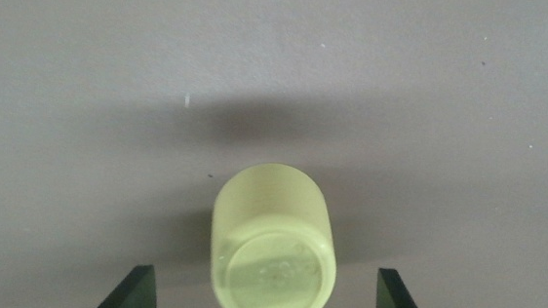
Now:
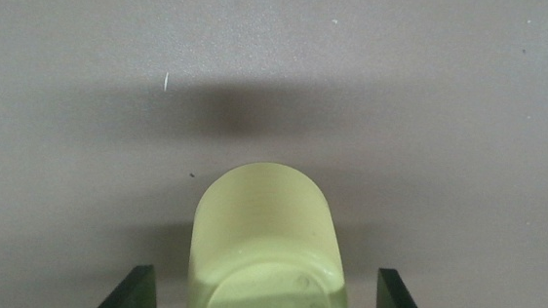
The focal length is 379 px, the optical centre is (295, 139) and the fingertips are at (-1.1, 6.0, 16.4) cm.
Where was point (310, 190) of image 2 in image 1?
[307, 184]
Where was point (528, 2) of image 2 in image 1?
[483, 22]
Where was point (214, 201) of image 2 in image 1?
[229, 194]
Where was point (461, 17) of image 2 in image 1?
[428, 37]
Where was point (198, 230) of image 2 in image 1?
[217, 216]
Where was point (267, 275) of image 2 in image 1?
[272, 244]
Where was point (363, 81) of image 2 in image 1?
[348, 93]
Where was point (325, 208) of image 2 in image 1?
[320, 198]
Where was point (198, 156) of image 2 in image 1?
[215, 160]
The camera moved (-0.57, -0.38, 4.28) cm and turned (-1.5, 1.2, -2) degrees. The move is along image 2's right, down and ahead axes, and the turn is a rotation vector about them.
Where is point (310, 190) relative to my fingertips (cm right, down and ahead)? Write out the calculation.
In image 1: (307, 184)
Lens distortion: small
With the camera's turn undone = (307, 184) rotated by (1.5, -1.2, 2) degrees = (298, 174)
Disparity in y = 174 - 190 = -16 px
Pixels from centre = 174 - 139 = 35 px
Depth = (focal length · move down - pixels from centre · move ahead) / disparity = (379 · (-0.38) - 35 · 4.28) / (-16) = (-144.02 - 149.8) / (-16) = -293.82 / (-16) = 18.4 cm
Right of the camera = (x - centre x) · depth / focal length = (310 - 295) · 18.4 / 379 = 0.7 cm
Down from the camera = (y - centre y) · depth / focal length = (190 - 139) · 18.4 / 379 = 2.5 cm
Offset = (right, down, depth) - fingertips = (0.7, 2.5, 18.4) - (-1.1, 6.0, 16.4) = (1.8, -3.5, 2.0) cm
Is that point where the fingertips would close? no
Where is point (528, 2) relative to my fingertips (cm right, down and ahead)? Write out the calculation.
In image 1: (483, 22)
Lens distortion: small
With the camera's turn undone = (483, 22) rotated by (1.5, -1.2, 2) degrees = (479, 19)
Disparity in x = 479 - 528 = -49 px
Pixels from centre = 479 - 295 = 184 px
Depth = (focal length · move right - pixels from centre · move ahead) / disparity = (379 · (-0.57) - 184 · 4.28) / (-49) = (-216.03 - 787.52) / (-49) = -1003.55 / (-49) = 20.5 cm
Right of the camera ≈ 12.8 cm
Down from the camera ≈ -7.5 cm
Offset = (right, down, depth) - fingertips = (12.8, -7.5, 20.5) - (-1.1, 6.0, 16.4) = (13.9, -13.5, 4.1) cm
Is that point where the fingertips would close? no
